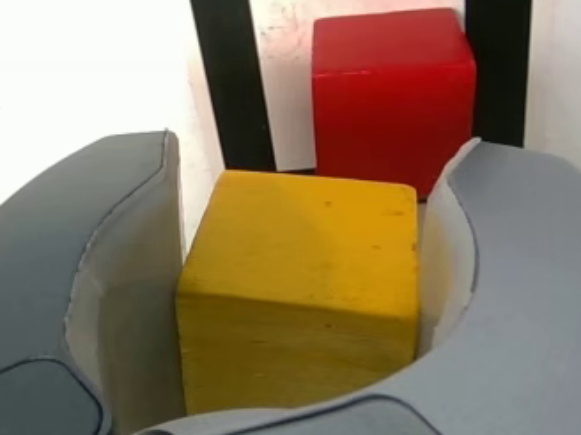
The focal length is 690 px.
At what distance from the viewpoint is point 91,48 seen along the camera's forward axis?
220mm

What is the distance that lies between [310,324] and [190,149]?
0.468 ft

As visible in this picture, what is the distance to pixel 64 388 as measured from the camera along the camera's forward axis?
0.228ft

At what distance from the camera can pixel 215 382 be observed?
12.0 cm

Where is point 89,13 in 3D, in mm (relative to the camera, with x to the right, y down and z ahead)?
(-64, -65, 213)

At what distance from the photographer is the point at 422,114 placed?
0.610ft

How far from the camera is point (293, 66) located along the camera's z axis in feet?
0.73

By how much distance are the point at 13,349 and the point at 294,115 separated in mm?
169

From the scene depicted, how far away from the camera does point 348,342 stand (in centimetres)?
11.0

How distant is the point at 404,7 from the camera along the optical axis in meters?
0.21

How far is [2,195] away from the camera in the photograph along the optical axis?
256mm

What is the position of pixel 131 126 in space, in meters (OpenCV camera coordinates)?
(-0.055, -0.032, 0.236)

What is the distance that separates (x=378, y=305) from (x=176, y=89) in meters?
0.14

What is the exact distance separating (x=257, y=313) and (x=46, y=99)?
15.6 centimetres

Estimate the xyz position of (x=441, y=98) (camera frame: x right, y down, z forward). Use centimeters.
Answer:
(3.8, -3.0, 18.3)

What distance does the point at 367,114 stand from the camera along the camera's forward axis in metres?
0.19

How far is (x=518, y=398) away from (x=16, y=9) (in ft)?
0.66

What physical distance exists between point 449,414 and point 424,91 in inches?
5.07
